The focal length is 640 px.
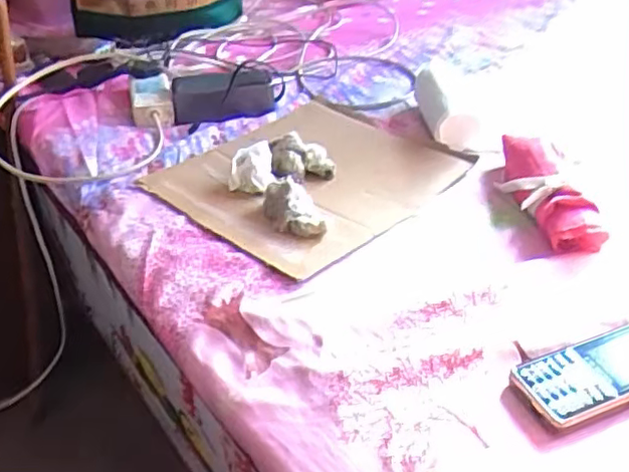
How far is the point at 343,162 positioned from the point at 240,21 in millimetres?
517

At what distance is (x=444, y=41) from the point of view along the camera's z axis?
43.01 inches

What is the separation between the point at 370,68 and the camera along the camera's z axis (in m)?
0.996

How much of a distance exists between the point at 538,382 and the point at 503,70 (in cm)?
65.4

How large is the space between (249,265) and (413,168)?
0.862 feet

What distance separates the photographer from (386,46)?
3.456ft

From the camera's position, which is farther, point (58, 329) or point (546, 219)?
point (58, 329)

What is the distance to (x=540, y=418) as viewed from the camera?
0.446 m

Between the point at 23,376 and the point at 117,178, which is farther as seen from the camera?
the point at 23,376

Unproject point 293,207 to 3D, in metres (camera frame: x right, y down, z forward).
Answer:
(-0.020, -0.028, 0.619)

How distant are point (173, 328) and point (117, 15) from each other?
69.3 centimetres

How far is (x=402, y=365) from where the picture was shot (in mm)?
474

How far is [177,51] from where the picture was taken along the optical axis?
39.87 inches

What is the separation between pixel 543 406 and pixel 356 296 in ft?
0.555

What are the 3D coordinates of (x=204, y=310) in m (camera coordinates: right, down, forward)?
(-0.093, 0.063, 0.537)

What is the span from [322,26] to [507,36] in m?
0.335

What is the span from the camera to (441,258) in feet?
1.909

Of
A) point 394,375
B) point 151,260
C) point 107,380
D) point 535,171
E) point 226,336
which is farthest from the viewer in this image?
point 107,380

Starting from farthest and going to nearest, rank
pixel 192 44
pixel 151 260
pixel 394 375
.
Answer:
pixel 192 44 > pixel 151 260 > pixel 394 375

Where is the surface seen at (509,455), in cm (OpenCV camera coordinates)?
(13.0, 14.6, 42.4)

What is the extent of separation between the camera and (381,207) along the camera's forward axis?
0.671 meters

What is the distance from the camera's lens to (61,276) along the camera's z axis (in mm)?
1066
